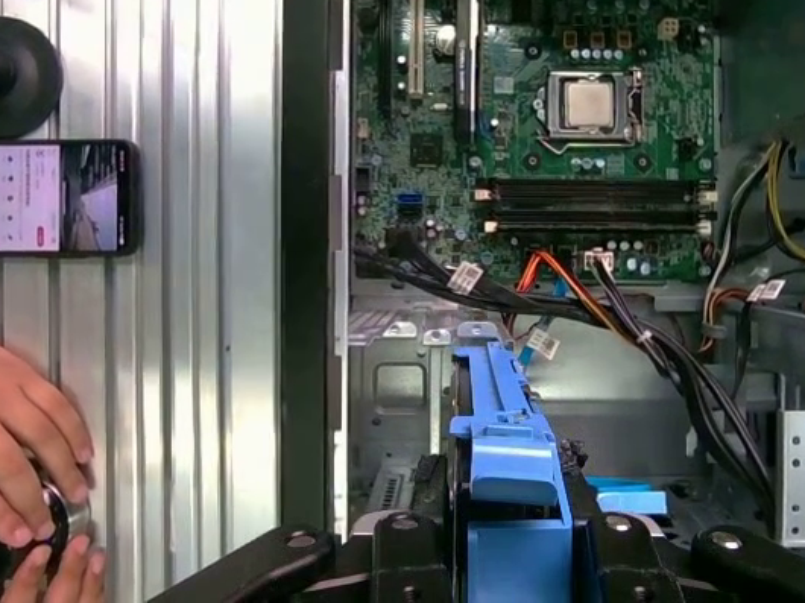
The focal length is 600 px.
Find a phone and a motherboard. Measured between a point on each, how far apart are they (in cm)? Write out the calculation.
Phone: pixel (59, 196), depth ≈ 40.3 cm
Motherboard: pixel (535, 64), depth ≈ 40.6 cm
Gap in the image plane ≈ 33.5 cm
Depth gap = 40.6 - 40.3 = 0.3 cm
Total distance = sqrt(gap in the image plane^2 + depth gap^2) = sqrt(33.5^2 + 0.3^2) = 33.5 cm
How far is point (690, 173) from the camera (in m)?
0.408
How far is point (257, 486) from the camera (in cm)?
41.8
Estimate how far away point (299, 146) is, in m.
0.246
